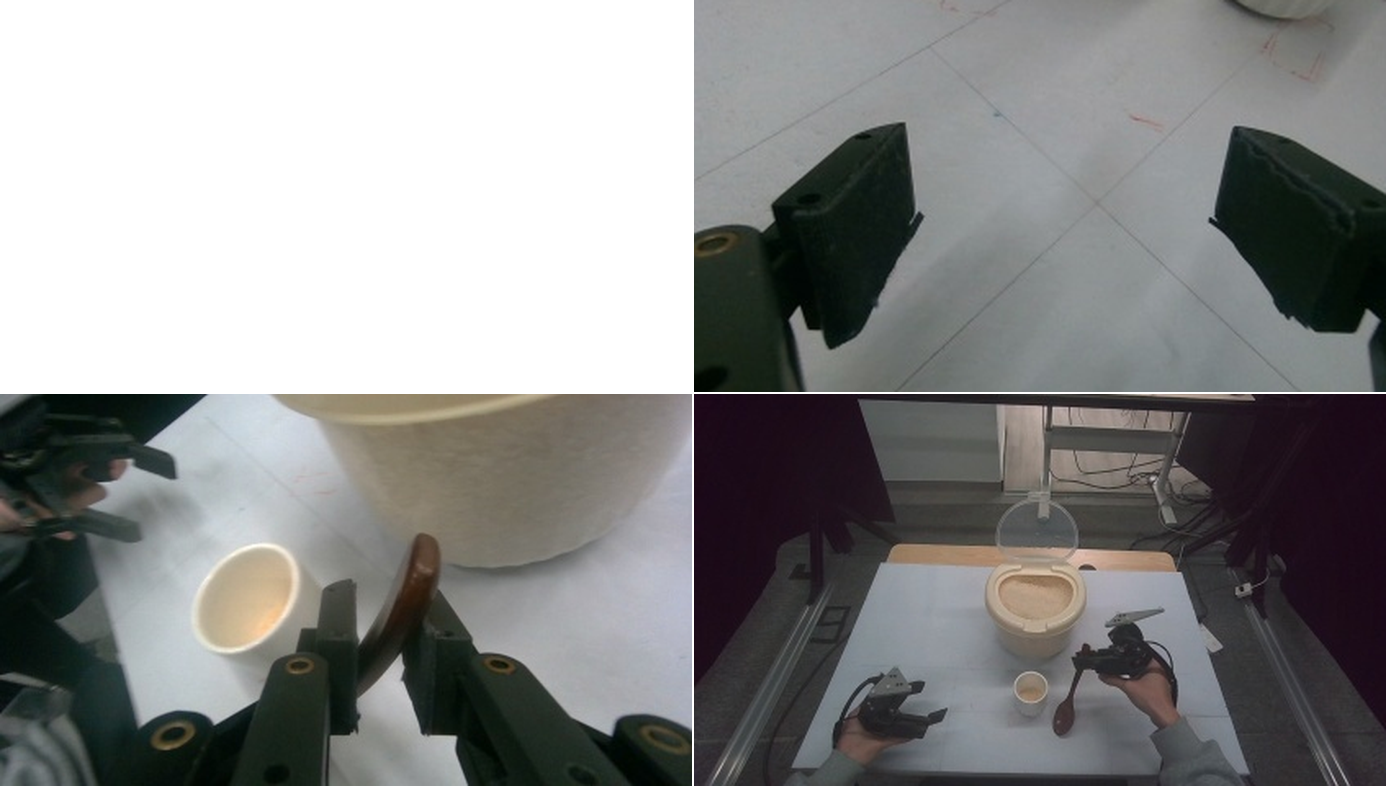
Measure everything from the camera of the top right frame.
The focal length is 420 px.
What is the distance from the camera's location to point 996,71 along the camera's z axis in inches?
6.59

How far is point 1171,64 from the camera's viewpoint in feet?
0.589

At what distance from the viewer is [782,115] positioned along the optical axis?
147mm

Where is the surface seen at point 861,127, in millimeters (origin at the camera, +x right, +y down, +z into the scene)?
(-63, -25, 149)

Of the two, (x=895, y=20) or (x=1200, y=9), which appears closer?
(x=895, y=20)

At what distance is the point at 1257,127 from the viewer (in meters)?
0.169

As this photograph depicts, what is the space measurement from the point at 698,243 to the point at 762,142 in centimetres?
8.5

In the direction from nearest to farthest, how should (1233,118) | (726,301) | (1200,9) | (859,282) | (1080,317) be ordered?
(726,301)
(859,282)
(1080,317)
(1233,118)
(1200,9)

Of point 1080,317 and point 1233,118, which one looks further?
point 1233,118

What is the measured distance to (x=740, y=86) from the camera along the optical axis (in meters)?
0.151

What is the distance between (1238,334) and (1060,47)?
12.7cm

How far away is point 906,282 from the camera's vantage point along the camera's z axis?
0.418ft

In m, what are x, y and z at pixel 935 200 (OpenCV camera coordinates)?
(-0.035, 0.002, 0.140)

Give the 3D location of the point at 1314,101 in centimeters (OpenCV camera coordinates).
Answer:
(11.7, -4.0, 17.8)

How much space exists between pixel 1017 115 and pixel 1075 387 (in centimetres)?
9.5

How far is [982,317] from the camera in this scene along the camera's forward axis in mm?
125

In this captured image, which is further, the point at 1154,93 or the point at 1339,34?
the point at 1339,34

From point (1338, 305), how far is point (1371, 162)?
0.441 feet

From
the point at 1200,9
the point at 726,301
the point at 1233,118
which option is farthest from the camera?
the point at 1200,9

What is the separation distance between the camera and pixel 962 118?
0.511 ft

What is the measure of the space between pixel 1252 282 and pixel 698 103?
200mm

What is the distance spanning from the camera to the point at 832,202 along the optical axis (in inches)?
2.89

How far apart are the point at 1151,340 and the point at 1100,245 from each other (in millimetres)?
33
